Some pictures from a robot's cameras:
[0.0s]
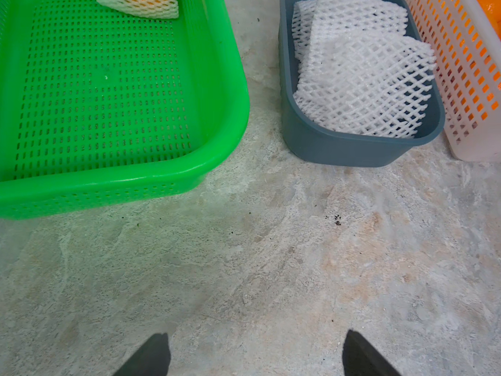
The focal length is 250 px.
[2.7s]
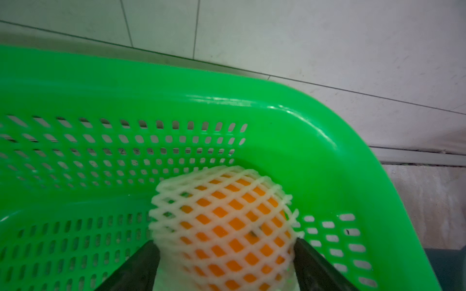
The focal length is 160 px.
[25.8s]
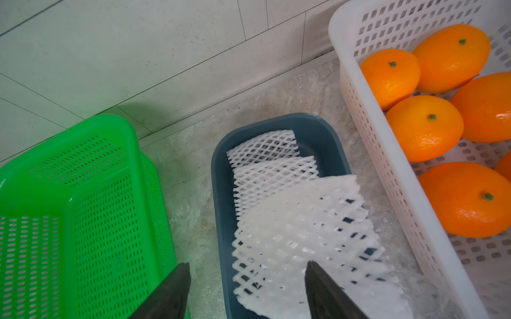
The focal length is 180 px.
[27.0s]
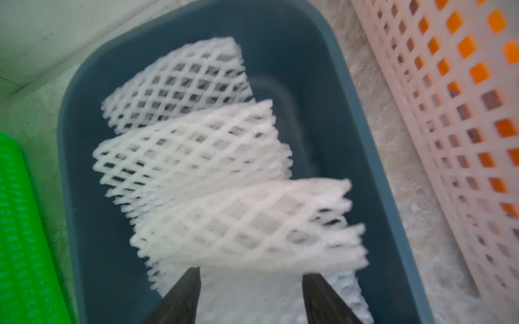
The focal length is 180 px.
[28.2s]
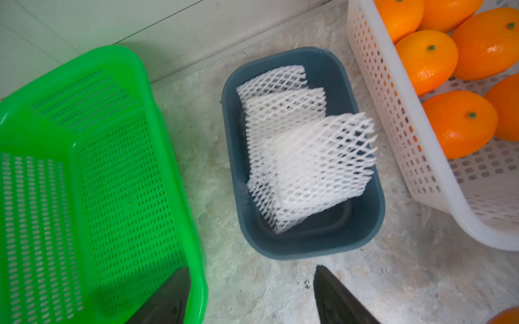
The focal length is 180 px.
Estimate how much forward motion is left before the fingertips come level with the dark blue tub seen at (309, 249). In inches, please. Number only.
3.2

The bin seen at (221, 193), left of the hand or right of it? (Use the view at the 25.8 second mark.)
left

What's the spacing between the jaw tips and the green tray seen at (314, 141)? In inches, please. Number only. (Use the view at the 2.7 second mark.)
2.9

